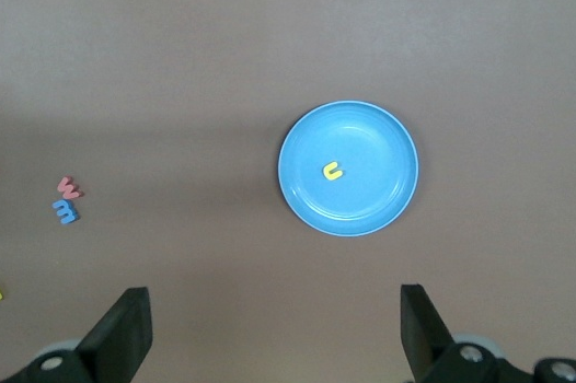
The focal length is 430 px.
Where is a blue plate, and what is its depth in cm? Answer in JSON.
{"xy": [349, 160], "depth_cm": 61.7}
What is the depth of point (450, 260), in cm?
64.1
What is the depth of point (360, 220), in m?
0.623
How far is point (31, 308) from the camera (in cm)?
68.9
